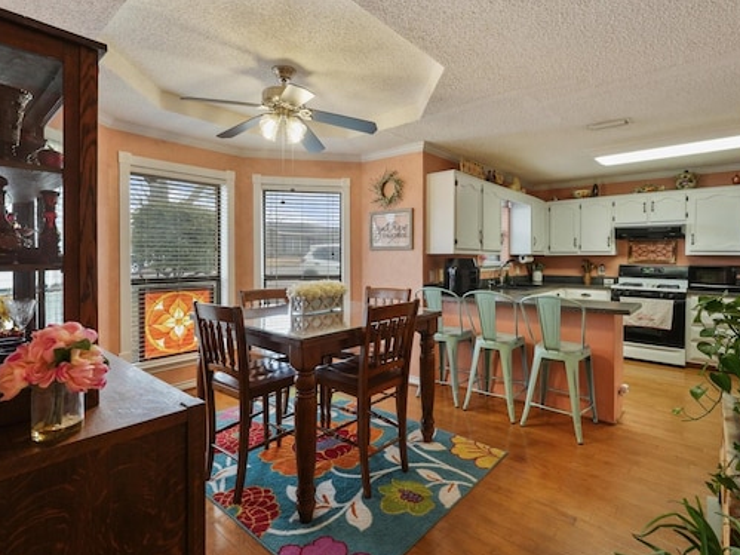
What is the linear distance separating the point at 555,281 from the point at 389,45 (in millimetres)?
4778

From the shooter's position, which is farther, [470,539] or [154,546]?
[470,539]

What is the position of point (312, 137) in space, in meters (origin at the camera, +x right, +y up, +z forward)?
(-0.39, 0.96, 2.71)

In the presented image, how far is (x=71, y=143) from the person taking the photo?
1.04 meters

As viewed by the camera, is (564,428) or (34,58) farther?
(564,428)

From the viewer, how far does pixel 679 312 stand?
435 cm

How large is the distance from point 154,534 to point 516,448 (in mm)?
2243

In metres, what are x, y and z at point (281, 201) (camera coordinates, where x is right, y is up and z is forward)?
(-0.92, 0.81, 4.16)

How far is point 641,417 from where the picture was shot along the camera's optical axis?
310 cm

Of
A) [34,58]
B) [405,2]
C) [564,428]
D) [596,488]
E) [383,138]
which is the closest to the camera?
[34,58]

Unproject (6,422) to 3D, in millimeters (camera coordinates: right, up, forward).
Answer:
(-858, -339, 979)

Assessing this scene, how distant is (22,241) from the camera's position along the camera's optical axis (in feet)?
3.39

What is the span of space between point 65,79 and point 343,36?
1529mm

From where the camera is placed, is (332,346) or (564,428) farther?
(564,428)

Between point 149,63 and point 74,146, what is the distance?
1893 millimetres

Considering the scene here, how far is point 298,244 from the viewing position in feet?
13.9

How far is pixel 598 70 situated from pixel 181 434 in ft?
9.13

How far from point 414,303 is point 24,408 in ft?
5.28

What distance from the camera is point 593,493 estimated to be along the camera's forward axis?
2143 millimetres

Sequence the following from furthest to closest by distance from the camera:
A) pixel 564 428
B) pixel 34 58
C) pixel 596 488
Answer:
pixel 564 428 → pixel 596 488 → pixel 34 58

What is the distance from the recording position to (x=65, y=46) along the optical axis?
1.01 m

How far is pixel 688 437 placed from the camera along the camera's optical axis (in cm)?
277

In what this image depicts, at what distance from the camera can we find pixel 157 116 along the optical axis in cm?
313
